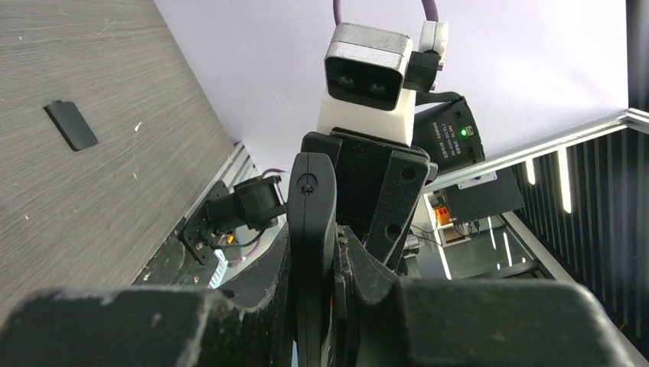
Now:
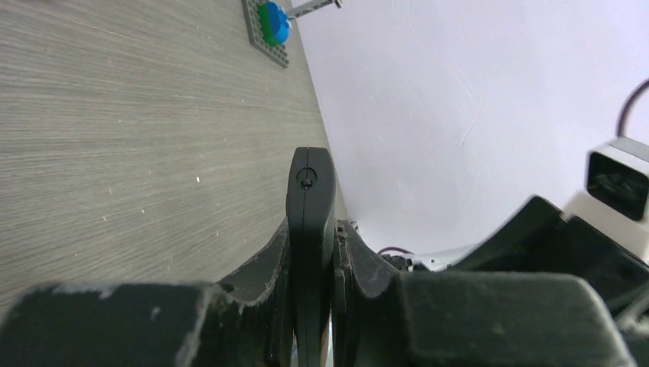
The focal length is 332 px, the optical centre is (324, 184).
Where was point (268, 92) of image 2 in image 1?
[66, 16]
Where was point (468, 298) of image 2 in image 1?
on the gripper
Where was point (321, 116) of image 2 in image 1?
[169, 30]
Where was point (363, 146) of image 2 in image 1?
[227, 59]
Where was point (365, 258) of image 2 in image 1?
on the gripper
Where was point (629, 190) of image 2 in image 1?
moved
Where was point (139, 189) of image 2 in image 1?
out of view
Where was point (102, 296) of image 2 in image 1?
on the gripper
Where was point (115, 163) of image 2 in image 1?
out of view
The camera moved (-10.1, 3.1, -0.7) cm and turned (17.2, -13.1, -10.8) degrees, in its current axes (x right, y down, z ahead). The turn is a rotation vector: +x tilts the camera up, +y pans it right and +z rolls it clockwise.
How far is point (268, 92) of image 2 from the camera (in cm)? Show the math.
Same point in image 1: (66, 16)
Lens distortion: small
With the camera's turn undone = (66, 16) rotated by (-17.2, 13.1, 10.8) degrees = (208, 111)
Parallax in x = 208 − 268 = -60 px
Pixels from centre = 208 − 324 = -116 px
Depth = (focal length × move right − pixels from centre × move ahead) ÷ parallax = (332 × (-10.1) − (-116) × (-0.7)) ÷ (-60) = (-3353.2 − 81.2) ÷ (-60) = -3434.4 ÷ (-60) = 57.2 cm
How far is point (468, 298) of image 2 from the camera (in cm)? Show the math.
Same point in image 1: it moves with the camera, so can't triangulate
Estimated depth ≈ 3.3 cm
